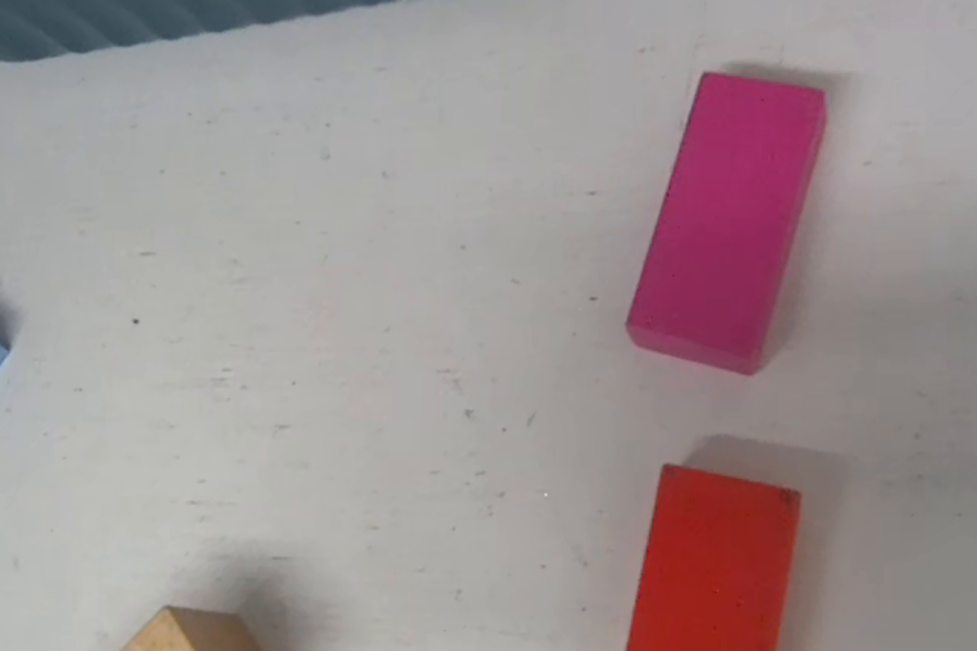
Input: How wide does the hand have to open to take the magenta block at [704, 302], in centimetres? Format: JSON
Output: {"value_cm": 3.0}
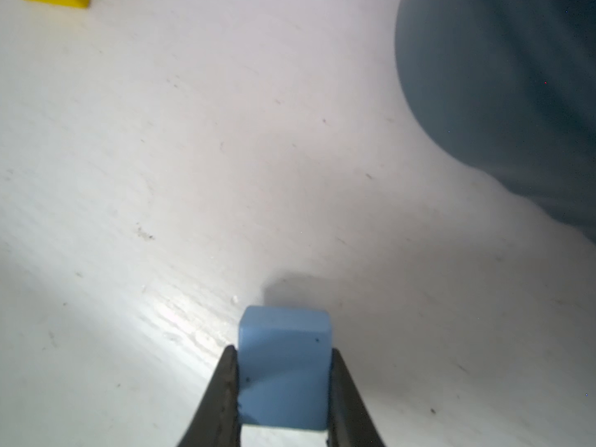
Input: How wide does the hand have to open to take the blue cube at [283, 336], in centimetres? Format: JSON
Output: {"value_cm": 2.7}
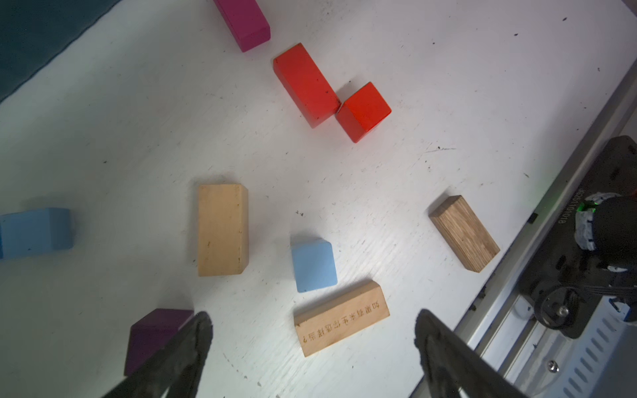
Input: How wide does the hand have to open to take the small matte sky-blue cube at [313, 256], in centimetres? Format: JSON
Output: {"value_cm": 3.0}
